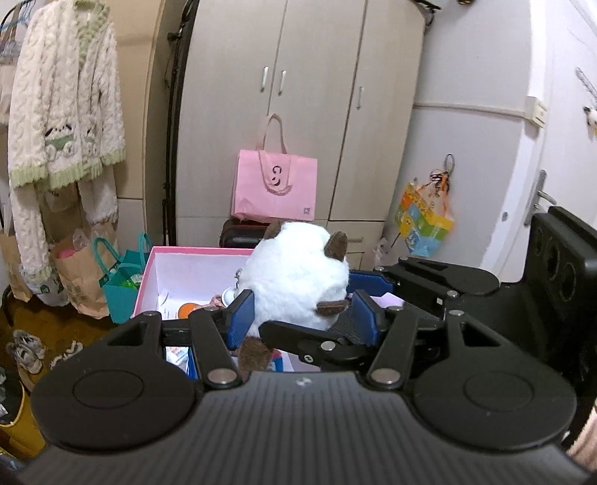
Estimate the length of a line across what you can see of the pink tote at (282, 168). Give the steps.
True size ≈ 31.4 cm
Opposite edges: (237, 165), (317, 171)
Size in pixels = √((317 − 237)² + (171 − 165)²) = 80 px
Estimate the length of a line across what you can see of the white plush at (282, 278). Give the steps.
True size ≈ 6.5 cm
Opposite edges: (239, 283), (348, 271)
Size in pixels = √((348 − 239)² + (283 − 271)²) = 110 px
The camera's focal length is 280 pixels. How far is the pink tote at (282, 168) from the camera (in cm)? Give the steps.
Distance = focal length × true size ÷ size in pixels = 280 × 31.4 ÷ 80 = 109.9 cm
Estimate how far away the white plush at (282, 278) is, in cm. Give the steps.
Distance = focal length × true size ÷ size in pixels = 280 × 6.5 ÷ 110 = 16.5 cm
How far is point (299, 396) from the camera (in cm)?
5.0
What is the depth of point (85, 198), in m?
0.908
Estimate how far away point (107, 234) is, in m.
0.969
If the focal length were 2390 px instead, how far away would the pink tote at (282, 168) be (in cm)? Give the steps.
Distance = focal length × true size ÷ size in pixels = 2390 × 31.4 ÷ 80 = 938.1 cm
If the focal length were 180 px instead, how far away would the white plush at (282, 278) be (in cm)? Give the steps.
Distance = focal length × true size ÷ size in pixels = 180 × 6.5 ÷ 110 = 10.6 cm
